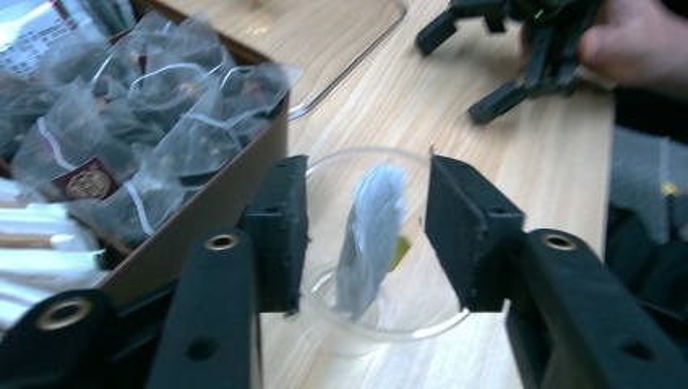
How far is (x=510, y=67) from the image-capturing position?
13.87 inches

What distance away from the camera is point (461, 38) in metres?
0.368

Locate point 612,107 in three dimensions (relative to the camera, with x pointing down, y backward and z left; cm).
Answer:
(-8.4, -33.5, -25.7)

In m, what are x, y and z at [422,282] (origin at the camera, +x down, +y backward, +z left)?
(0.052, -0.209, -0.047)

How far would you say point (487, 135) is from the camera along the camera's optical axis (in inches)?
11.45

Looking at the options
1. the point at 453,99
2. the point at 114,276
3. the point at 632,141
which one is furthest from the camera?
the point at 632,141

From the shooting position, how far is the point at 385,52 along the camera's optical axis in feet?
1.098

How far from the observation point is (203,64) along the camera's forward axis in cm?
19.5

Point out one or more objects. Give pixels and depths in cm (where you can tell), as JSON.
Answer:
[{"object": "clear plastic cup", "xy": [406, 320]}, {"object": "grey pyramid tea bag", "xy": [369, 235], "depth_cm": 11.3}]

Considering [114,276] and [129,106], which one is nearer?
[114,276]

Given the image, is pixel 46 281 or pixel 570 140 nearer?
pixel 46 281

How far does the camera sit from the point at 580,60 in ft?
0.852

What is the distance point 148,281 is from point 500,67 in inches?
13.90

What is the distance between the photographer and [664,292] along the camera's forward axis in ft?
0.863

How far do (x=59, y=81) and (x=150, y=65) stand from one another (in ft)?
0.142

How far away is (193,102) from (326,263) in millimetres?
114

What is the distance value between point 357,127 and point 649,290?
0.832 ft

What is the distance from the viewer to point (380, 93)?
301mm
